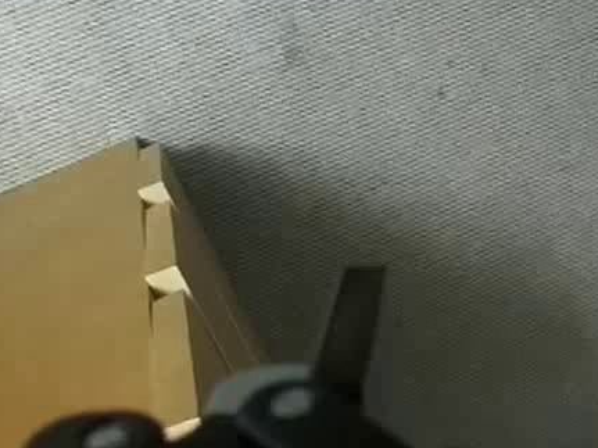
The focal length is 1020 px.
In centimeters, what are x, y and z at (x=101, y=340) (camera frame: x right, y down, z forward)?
(-11.7, 7.1, 65.1)

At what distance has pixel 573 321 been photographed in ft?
4.260

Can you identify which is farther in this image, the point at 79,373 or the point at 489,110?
the point at 489,110

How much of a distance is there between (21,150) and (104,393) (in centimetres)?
63.2

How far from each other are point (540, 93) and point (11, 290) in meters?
0.676

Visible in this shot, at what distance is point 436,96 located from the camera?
3.930 feet

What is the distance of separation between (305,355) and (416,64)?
0.378 m

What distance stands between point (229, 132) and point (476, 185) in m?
0.304

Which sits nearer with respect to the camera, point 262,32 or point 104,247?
point 104,247

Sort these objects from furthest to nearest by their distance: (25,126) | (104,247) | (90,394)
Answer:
(25,126)
(104,247)
(90,394)

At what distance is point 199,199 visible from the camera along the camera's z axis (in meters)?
1.193

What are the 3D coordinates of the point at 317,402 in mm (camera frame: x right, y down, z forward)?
(2, 21, 120)

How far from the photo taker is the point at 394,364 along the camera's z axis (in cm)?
127.9

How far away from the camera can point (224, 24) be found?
3.756 feet

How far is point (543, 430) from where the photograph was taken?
1.333 metres

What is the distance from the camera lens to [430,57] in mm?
1185

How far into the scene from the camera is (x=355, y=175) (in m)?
1.210

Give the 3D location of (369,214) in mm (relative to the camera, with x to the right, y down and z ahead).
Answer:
(86, -12, 1225)

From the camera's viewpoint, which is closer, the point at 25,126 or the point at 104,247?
the point at 104,247

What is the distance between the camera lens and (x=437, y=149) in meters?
1.216

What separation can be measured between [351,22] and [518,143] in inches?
10.01

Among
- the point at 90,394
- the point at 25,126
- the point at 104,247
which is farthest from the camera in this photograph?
the point at 25,126

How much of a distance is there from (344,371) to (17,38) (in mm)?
1057
